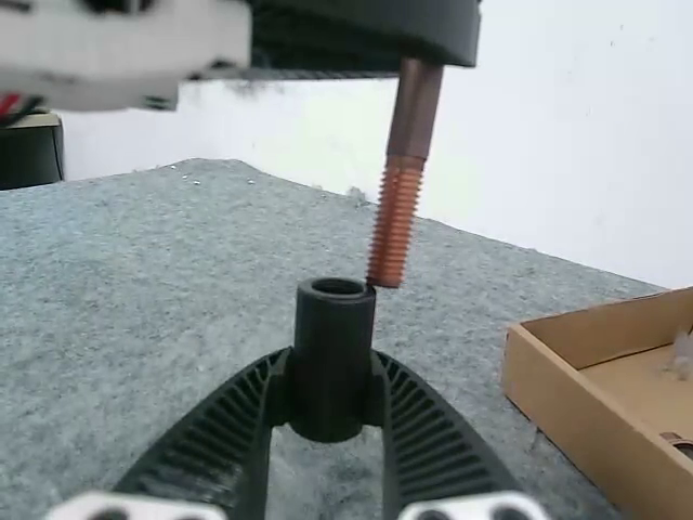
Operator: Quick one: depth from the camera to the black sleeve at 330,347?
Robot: ~11.1 centimeters.
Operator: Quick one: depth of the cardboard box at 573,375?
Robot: ~19.4 centimeters.
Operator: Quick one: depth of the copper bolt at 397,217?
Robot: ~11.1 centimeters.
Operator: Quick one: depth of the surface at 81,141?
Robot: ~94.3 centimeters.
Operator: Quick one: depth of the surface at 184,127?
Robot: ~70.1 centimeters.
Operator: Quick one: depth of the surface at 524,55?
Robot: ~38.9 centimeters.
